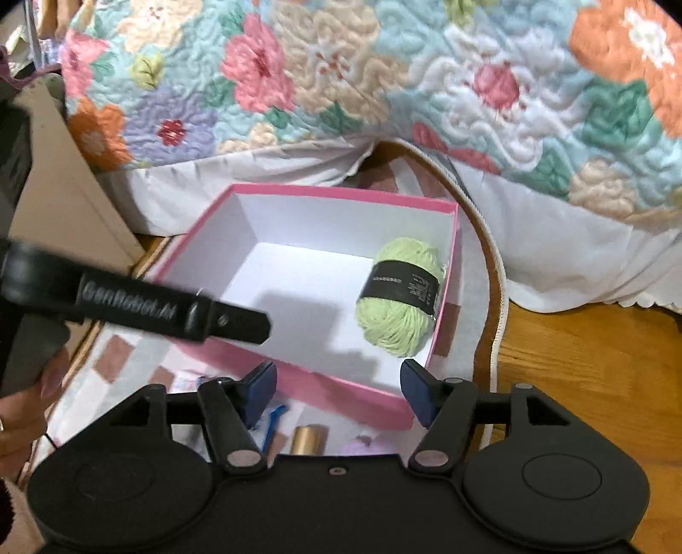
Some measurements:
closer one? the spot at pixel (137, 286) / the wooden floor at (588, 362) the spot at pixel (137, 286)
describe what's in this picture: A black gripper is in front of an open pink and white box holding a ball of light green yarn, set on a patterned rug beside a floral quilt.
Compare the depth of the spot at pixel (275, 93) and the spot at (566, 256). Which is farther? the spot at pixel (275, 93)
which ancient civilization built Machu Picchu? The Inca
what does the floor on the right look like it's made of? It looks like it's made of wood.
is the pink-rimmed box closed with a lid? No, it's open at the top.
